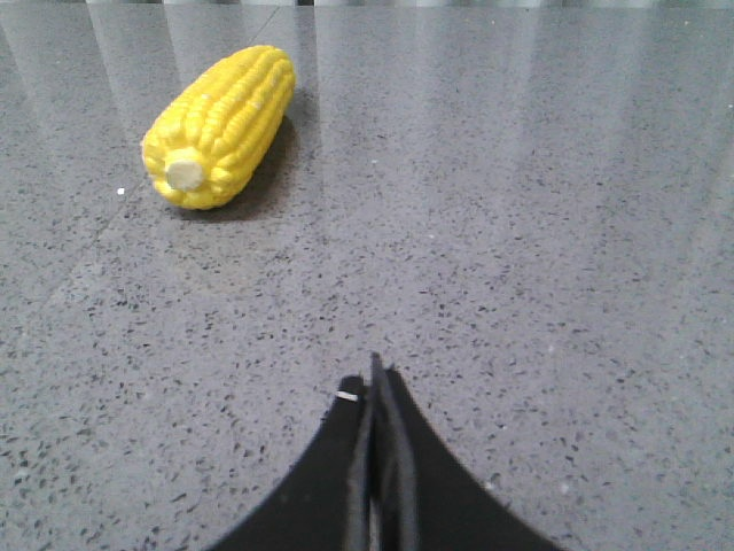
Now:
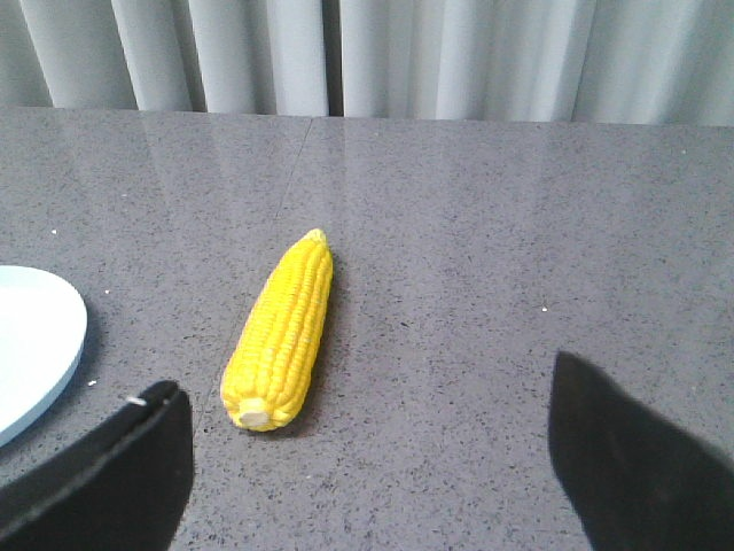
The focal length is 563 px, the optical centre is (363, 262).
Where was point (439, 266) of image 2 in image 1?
[422, 97]
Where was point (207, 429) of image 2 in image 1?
[128, 216]
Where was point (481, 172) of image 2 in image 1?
[467, 37]
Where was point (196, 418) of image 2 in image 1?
[116, 206]
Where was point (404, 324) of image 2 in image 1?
[381, 136]
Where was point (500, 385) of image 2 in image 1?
[499, 177]
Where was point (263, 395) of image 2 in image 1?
[194, 140]
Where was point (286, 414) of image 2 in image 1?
[225, 173]
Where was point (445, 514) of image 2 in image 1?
[435, 278]
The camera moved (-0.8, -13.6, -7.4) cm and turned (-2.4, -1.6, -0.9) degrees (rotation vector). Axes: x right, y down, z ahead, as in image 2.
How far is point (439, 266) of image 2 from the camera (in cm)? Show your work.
Match in image 1: (422, 97)
Lens distortion: small
With the camera's turn undone = (422, 97) rotated by (2.4, 1.6, 0.9) degrees = (442, 72)
Parallax in y = 72 - 266 = -194 px
Pixels from centre = 72 - 262 = -190 px
Depth = (focal length * move down - pixels from centre * move ahead) / parallax = (563 * (-13.6) - (-190) * (-7.4)) / (-194) = (-7656.8 - 1406) / (-194) = -9062.8 / (-194) = 46.7 cm
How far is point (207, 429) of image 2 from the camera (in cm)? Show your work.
Match in image 1: (128, 216)
Lens distortion: small
With the camera's turn undone = (128, 216) rotated by (2.4, 1.6, 0.9) degrees = (146, 189)
Parallax in y = 189 - 429 = -240 px
Pixels from centre = 189 - 262 = -73 px
Depth = (focal length * move down - pixels from centre * move ahead) / parallax = (563 * (-13.6) - (-73) * (-7.4)) / (-240) = (-7656.8 - 540.2) / (-240) = -8197 / (-240) = 34.2 cm
